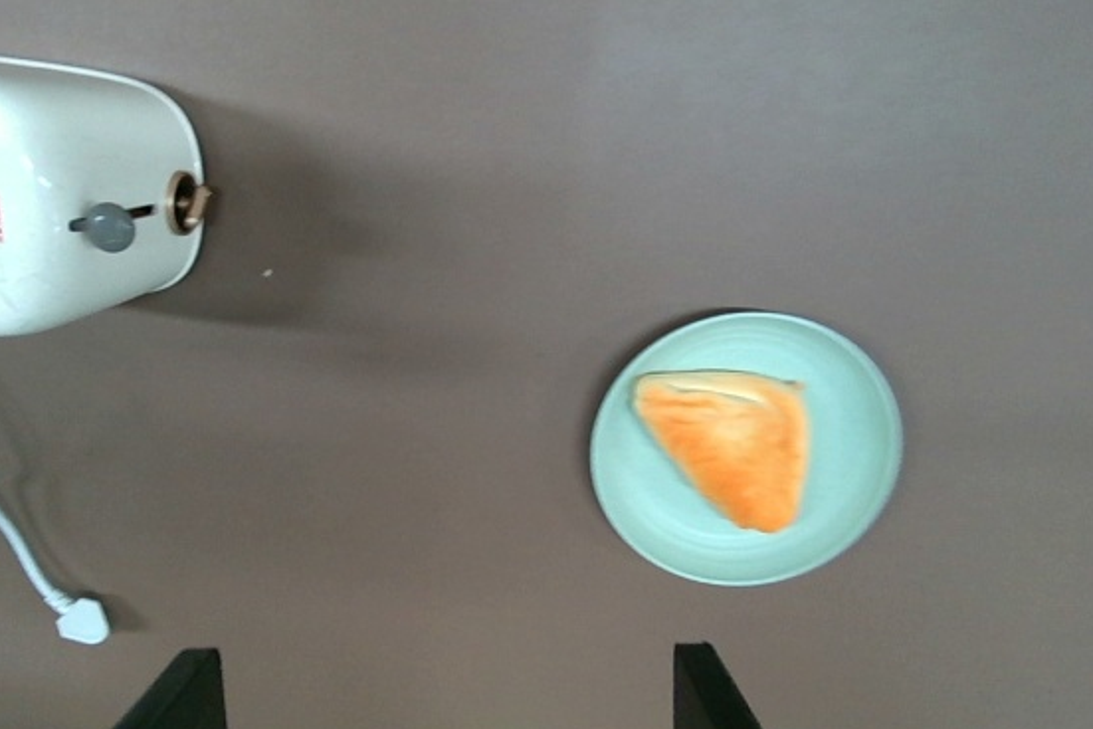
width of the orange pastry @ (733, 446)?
97 millimetres
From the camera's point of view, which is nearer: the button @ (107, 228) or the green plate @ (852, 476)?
the button
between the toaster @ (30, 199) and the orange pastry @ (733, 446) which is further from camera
the orange pastry
